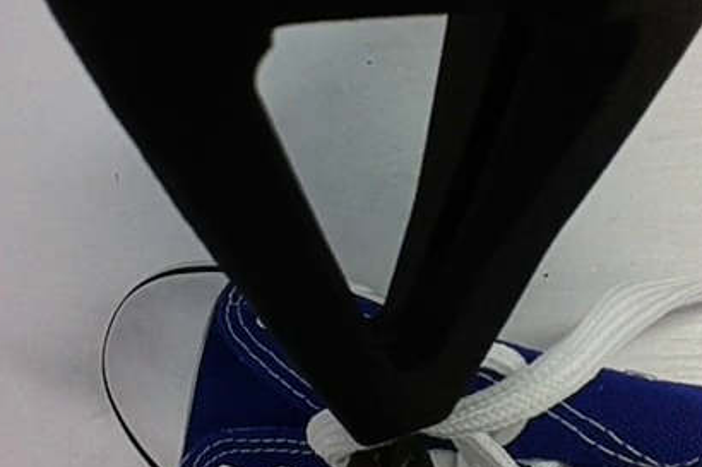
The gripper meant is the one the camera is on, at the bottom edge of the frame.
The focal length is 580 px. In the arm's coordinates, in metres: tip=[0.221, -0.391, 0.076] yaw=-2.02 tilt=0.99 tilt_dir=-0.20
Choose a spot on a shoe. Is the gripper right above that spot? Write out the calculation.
Shoe: pixel (565, 437)
Spot straight below the gripper: (489, 443)
Offset right in the image ≈ 0.028 m
Offset up in the image ≈ 0.000 m
Image right, in the arm's axes = (cos(yaw), sin(yaw)) = (cos(-2.02), sin(-2.02)) = (-0.434, -0.901)
Image up, in the arm's axes = (-sin(yaw), cos(yaw)) = (0.901, -0.434)
Move = offset right * image right + offset up * image up = 0.028 * (-0.434, -0.901) + 0.000 * (0.901, -0.434) = (-0.012, -0.025) m
Target = tip + move = (0.221, -0.391) + (-0.012, -0.025) = (0.209, -0.416) m
Distance to move = sqrt((-0.012)^2 + (-0.025)^2) = 0.028 m
Lined up (within 0.02 m)? 0.028 >= 0.02, so no
